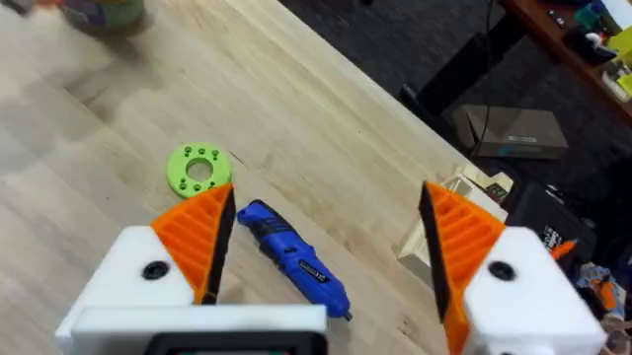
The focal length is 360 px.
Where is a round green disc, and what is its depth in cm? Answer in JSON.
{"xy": [194, 153], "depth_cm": 52.8}
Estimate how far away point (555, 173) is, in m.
2.07
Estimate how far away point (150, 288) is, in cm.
11.1
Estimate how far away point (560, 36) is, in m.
1.20
